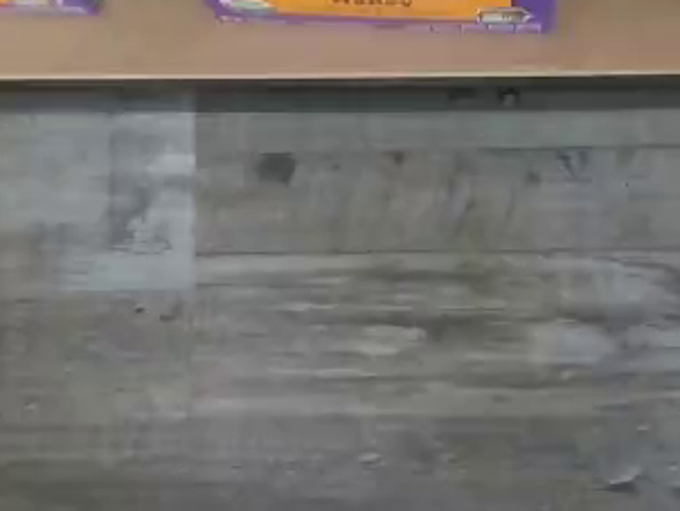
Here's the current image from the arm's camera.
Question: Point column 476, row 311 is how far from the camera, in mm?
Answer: Close to 608 millimeters.

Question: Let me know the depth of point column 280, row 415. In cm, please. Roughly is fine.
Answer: The depth is 61 centimeters.

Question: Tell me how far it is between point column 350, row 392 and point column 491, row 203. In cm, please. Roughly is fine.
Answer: They're about 11 centimeters apart.

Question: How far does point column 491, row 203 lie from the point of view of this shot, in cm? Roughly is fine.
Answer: Around 62 centimeters.

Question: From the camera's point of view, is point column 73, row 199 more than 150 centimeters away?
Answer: No.

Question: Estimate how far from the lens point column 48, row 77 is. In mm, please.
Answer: It's 577 millimeters away.

